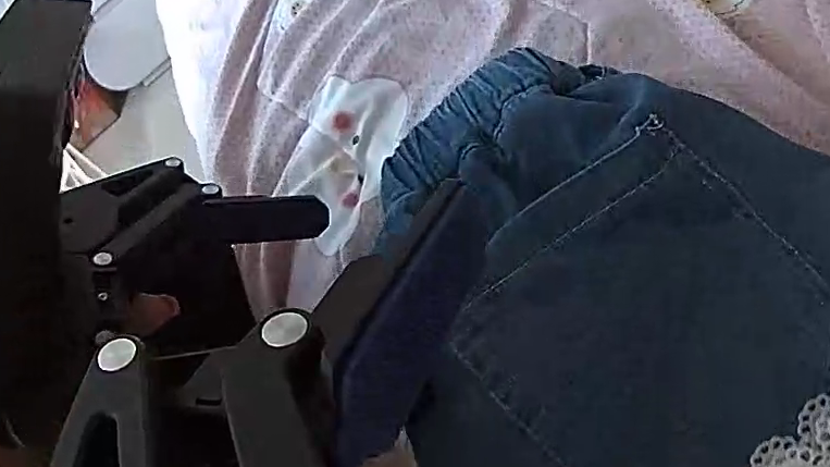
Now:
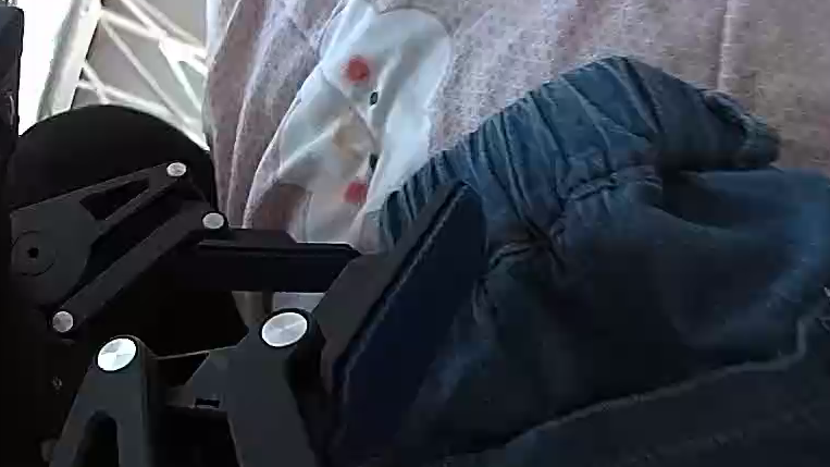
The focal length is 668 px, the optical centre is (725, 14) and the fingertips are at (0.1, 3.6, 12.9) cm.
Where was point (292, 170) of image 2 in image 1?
[301, 191]
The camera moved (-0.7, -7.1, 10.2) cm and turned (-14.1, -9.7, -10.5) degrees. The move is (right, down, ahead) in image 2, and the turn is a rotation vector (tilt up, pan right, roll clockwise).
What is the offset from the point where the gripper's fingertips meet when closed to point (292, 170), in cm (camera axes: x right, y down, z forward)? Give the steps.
Same point in image 1: (301, 191)
Lens distortion: noticeable, but triangulation still works here
Without the rotation = (301, 191) rotated by (14.1, 9.7, 10.5) degrees = (444, -46)
Shift in y = -46 - 170 = -216 px
Pixels from centre = -46 - 14 = -60 px
Depth = (focal length * move down - pixels from centre * move ahead) / shift = (668 * (-7.1) - (-60) * 10.2) / (-216) = (-4742.8 - (-612)) / (-216) = -4130.8 / (-216) = 19.1 cm
Right of the camera: about -15.0 cm
Down from the camera: about 5.4 cm
Offset = (right, down, depth) - fingertips = (-15.0, 5.4, 19.1) - (0.1, 3.6, 12.9) = (-15.1, 1.8, 6.2) cm
Between the fingers? no
